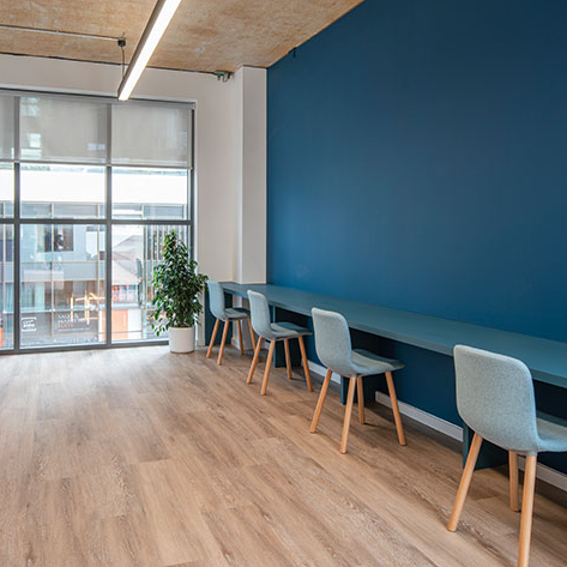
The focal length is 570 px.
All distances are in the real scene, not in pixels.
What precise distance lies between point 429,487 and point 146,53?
3538mm

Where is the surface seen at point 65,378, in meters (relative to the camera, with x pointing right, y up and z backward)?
(-1.97, -0.85, -5.13)

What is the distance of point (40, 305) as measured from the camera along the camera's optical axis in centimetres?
617

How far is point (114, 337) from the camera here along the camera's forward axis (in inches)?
257

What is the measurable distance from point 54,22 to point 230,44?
1.65 meters

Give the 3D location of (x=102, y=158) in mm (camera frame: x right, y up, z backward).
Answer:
(-2027, 1396, -6195)

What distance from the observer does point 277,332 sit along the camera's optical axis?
4.64 m

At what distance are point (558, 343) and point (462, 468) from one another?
33.8 inches

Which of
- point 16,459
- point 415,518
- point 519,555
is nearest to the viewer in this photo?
point 519,555

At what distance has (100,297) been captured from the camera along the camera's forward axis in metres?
6.40

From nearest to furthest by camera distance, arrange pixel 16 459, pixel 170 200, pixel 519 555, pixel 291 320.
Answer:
pixel 519 555, pixel 16 459, pixel 291 320, pixel 170 200

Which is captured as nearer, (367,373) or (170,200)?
(367,373)

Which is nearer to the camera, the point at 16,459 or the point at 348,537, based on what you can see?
the point at 348,537

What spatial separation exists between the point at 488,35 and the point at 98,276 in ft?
15.5

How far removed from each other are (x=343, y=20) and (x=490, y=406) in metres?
3.65

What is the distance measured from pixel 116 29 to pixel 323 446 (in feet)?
13.3

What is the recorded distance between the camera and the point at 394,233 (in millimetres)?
4189

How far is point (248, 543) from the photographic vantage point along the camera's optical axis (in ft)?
8.12

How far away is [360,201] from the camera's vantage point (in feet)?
15.1

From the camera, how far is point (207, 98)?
257 inches

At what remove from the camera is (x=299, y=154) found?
557cm

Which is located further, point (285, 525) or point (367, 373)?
point (367, 373)

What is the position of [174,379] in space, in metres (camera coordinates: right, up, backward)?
(-0.98, -0.85, -5.12)
